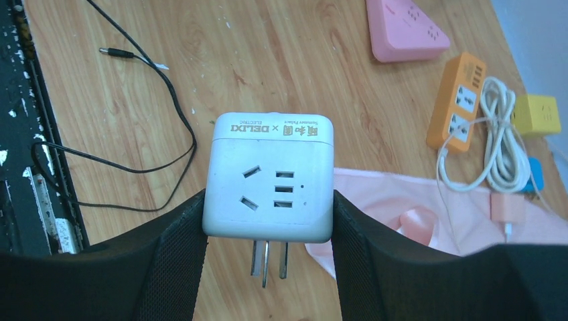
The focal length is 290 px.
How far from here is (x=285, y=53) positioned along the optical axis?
0.387m

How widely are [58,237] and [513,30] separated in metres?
0.752

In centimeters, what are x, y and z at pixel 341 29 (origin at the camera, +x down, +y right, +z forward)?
(-18.9, 8.8, 41.9)

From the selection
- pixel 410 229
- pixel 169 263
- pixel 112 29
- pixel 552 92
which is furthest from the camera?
pixel 552 92

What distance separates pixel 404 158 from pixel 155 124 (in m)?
0.335

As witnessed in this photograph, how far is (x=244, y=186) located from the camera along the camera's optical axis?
0.397 feet

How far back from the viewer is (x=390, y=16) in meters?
0.396

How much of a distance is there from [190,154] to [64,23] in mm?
198

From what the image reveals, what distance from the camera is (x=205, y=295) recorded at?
311 mm

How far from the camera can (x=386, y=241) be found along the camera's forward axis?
81 millimetres

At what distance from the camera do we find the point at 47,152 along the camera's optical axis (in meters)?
0.292

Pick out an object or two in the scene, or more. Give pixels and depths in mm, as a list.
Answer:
- socket cube (269, 170): 122 mm
- pink triangular strip (407, 33): 399 mm

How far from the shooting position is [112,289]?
0.061 m

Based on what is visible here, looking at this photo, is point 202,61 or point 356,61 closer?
point 202,61

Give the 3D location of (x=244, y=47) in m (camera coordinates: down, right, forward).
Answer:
(-0.145, -0.047, 0.371)

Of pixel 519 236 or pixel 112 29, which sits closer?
pixel 112 29

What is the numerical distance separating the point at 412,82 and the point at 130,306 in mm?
469

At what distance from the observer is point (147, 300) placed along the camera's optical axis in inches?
2.99
